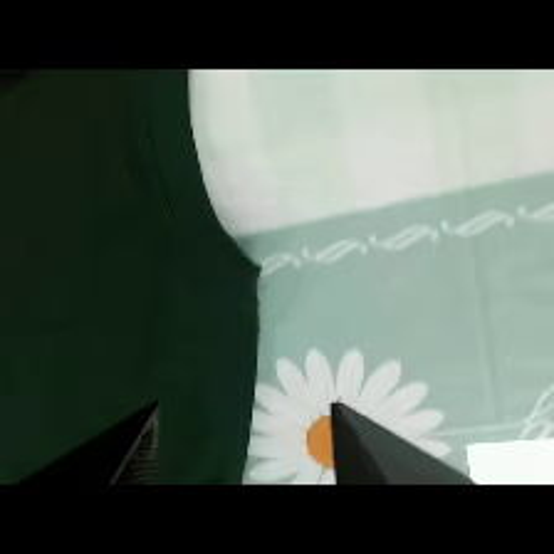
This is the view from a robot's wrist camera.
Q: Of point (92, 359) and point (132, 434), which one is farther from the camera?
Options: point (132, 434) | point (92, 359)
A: point (92, 359)
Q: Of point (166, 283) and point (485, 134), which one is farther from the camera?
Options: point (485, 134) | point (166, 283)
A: point (166, 283)
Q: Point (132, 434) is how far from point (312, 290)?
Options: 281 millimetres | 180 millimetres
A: 180 millimetres
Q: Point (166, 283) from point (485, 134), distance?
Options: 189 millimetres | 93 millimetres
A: 189 millimetres
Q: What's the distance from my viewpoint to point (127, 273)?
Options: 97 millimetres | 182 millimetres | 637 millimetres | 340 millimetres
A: 340 millimetres
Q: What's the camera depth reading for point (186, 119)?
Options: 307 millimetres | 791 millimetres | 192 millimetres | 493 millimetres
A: 307 millimetres
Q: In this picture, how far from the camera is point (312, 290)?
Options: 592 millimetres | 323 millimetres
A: 323 millimetres
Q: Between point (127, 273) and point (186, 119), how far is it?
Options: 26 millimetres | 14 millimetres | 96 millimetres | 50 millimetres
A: 96 millimetres
